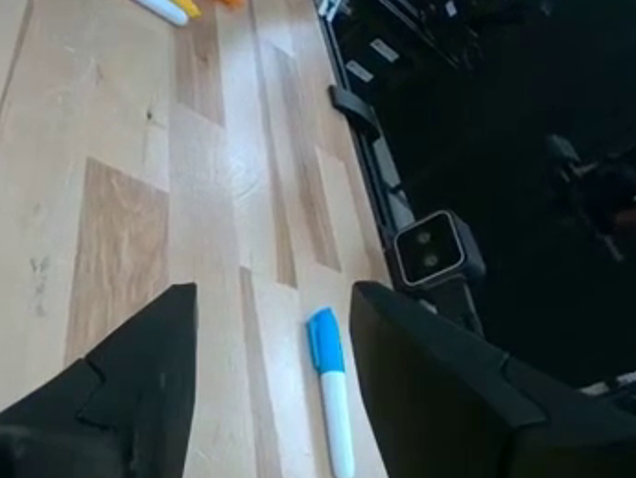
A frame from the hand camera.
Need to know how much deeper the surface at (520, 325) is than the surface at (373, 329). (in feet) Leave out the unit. 7.0
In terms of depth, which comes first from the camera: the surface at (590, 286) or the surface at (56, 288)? surface at (56, 288)
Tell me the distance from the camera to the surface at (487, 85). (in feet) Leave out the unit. 8.4
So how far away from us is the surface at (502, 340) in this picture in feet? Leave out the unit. 7.4
